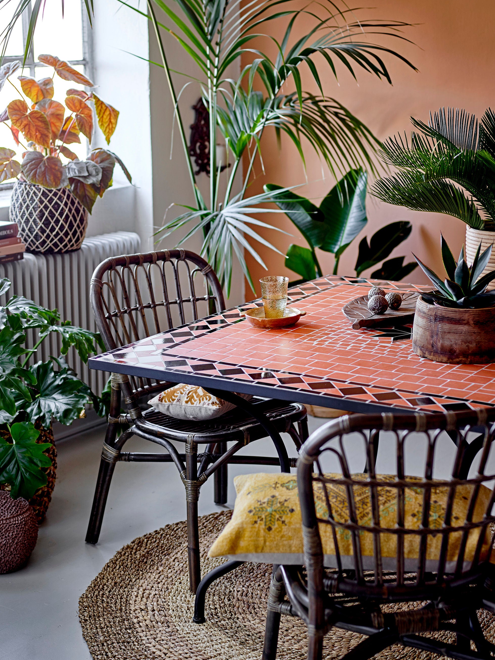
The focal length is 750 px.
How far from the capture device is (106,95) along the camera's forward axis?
3815 mm

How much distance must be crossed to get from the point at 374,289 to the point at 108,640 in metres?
1.27

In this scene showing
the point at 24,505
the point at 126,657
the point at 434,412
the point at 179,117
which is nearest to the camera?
the point at 434,412

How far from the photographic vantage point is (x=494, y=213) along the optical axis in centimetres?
320

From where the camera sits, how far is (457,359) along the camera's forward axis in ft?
6.26

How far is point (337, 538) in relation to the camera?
1449 millimetres

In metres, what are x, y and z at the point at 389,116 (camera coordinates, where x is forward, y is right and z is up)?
(3.92, 0.74, 1.11)

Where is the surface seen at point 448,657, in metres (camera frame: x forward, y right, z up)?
(1.93, 0.51, -0.84)

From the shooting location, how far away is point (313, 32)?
358 cm

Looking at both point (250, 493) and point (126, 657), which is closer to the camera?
point (250, 493)

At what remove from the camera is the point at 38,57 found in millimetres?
3112

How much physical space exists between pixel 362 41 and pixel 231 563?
300 centimetres

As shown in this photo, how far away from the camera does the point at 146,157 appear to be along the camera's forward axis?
3.79 metres

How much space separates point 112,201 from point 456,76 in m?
1.80

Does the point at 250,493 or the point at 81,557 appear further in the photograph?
the point at 81,557

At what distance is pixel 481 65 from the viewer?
3.60 m

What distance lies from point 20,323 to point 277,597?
52.3 inches

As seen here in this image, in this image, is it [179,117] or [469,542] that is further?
[179,117]

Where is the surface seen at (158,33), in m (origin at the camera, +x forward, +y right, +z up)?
(2.60, -0.31, 1.02)

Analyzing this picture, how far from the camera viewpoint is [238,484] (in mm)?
1737

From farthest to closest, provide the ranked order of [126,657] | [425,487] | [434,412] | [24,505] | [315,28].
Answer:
[315,28] → [24,505] → [126,657] → [434,412] → [425,487]

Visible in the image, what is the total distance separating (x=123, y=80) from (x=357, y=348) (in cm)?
232

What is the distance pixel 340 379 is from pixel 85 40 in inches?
107
